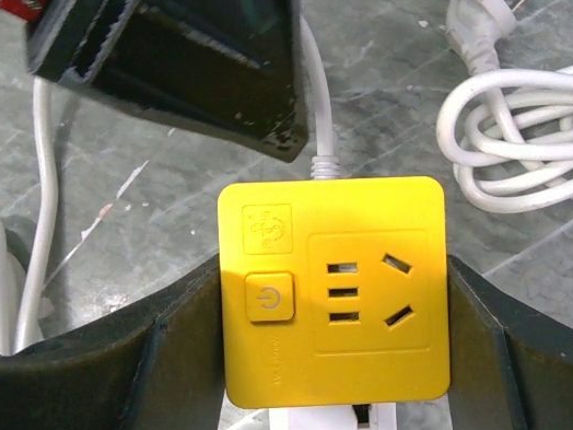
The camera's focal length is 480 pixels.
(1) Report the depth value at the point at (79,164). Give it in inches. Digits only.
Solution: 10.3
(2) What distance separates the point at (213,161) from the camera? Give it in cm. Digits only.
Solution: 24.7
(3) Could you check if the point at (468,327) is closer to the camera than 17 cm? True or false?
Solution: true
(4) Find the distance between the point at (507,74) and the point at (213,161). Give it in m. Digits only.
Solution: 0.145
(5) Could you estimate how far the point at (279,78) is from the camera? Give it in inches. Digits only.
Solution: 5.6
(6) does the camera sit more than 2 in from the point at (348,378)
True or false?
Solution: true
